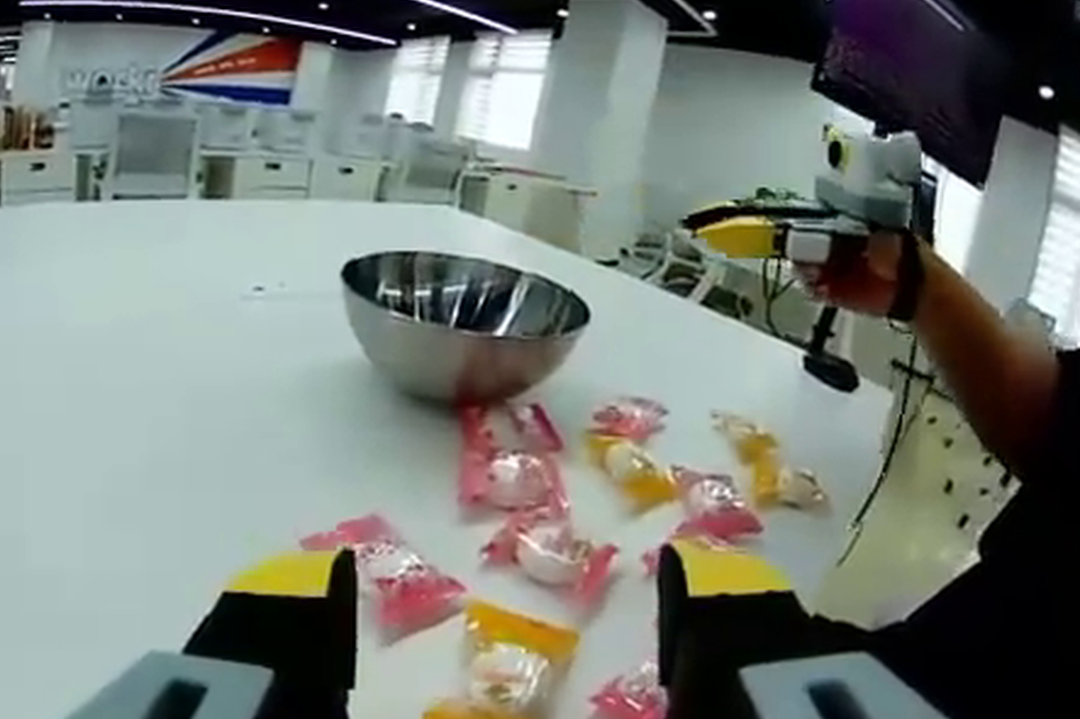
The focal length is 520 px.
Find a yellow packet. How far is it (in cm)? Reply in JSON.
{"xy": [642, 478], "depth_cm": 32.6}
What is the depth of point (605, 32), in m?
4.040
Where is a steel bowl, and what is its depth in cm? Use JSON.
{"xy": [479, 347], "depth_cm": 32.3}
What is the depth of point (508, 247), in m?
1.027
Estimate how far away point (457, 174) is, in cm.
295.4
